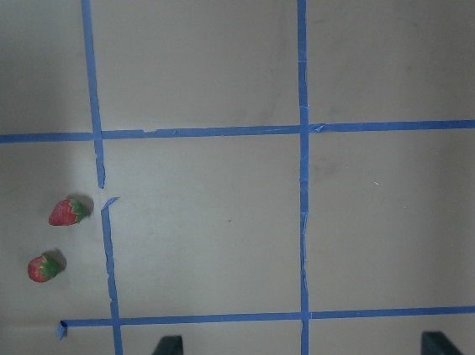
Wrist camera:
Does the strawberry located at (x=68, y=213) stretch wider than 5 centimeters? True or false?
Answer:
false
